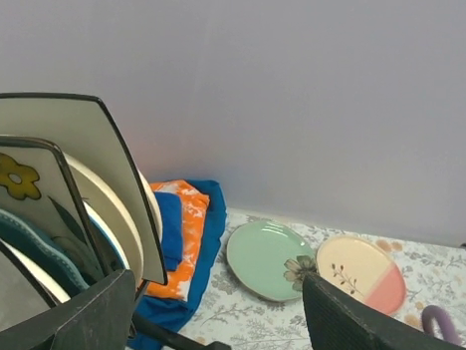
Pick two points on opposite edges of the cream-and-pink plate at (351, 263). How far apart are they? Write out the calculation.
Real size: about 20.8 cm
Edges: (321, 244), (404, 296)
Apparent size = sqrt((404 - 321)^2 + (296 - 244)^2) = 98 px
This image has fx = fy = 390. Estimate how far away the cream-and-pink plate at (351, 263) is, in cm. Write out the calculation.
Depth = focal length * real size / apparent size = 390 * 20.8 / 98 = 82.8 cm
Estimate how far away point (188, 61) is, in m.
0.655
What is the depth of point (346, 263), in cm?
86.8
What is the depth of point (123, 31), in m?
0.617
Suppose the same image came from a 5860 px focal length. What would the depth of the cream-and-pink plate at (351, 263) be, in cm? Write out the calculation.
Depth = focal length * real size / apparent size = 5860 * 20.8 / 98 = 1243.8 cm
